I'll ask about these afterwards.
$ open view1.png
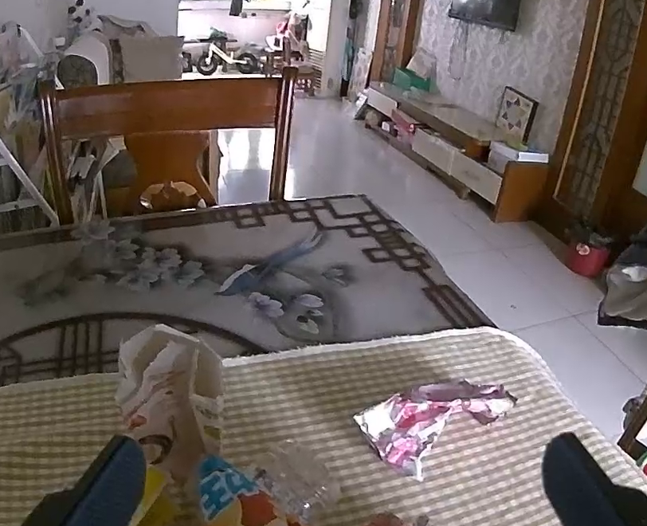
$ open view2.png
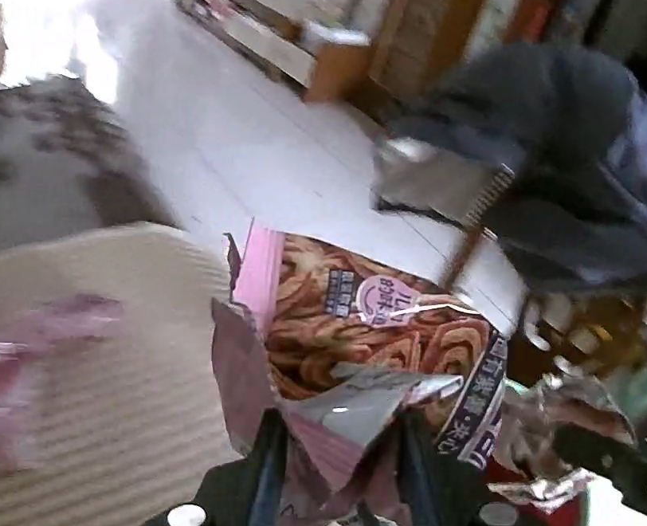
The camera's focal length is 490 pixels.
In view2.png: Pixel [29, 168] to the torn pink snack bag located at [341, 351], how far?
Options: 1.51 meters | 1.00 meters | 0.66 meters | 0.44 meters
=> 0.44 meters
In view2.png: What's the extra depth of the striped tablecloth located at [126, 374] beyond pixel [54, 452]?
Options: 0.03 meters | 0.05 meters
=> 0.05 meters
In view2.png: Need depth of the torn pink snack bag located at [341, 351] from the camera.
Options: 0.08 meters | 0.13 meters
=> 0.13 meters
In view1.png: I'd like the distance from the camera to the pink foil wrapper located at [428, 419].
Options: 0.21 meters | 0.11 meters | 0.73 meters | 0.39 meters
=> 0.39 meters
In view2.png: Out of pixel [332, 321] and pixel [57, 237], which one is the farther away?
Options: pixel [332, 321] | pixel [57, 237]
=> pixel [57, 237]
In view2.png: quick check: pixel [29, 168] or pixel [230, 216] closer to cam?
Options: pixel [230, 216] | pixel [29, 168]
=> pixel [29, 168]
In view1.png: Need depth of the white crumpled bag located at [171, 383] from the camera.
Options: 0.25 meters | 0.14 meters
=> 0.25 meters
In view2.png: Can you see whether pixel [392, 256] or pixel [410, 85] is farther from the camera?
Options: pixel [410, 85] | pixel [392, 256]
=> pixel [410, 85]
